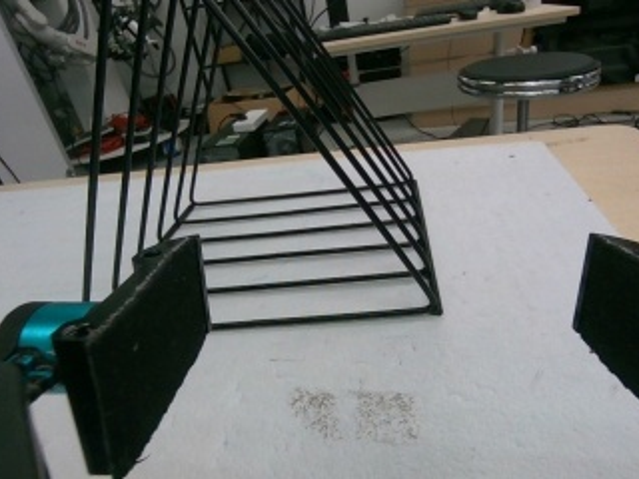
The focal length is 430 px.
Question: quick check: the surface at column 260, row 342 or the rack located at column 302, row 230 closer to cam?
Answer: surface at column 260, row 342

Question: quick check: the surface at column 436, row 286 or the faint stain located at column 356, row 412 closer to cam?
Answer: faint stain located at column 356, row 412

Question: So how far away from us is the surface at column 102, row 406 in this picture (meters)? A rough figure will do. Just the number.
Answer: 0.06

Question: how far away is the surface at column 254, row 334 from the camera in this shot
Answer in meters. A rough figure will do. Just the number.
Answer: 0.22

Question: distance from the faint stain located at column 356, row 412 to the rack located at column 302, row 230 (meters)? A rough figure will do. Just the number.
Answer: 0.16

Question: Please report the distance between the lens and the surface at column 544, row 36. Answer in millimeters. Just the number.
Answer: 2108

